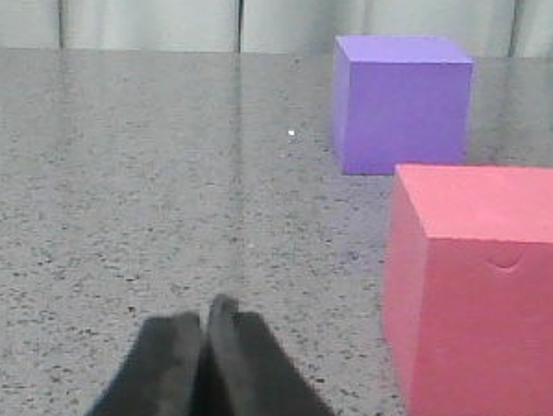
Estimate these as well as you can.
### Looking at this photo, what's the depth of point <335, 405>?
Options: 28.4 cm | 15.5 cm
28.4 cm

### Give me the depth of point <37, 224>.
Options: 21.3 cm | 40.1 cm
40.1 cm

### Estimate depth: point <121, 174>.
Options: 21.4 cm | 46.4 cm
46.4 cm

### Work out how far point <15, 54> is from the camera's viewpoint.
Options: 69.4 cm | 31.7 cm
69.4 cm

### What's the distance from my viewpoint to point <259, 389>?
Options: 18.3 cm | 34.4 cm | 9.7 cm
9.7 cm

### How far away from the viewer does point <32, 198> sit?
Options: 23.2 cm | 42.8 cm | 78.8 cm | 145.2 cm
42.8 cm

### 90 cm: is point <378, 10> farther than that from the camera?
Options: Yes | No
No

